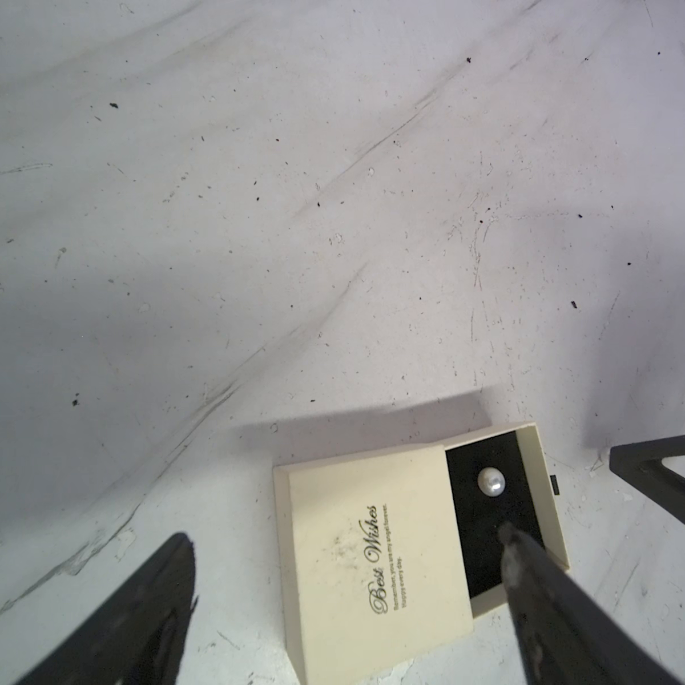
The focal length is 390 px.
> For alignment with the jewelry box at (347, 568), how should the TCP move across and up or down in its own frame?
0.3 cm left, 6.6 cm down
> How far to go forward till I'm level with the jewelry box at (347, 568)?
4.1 cm
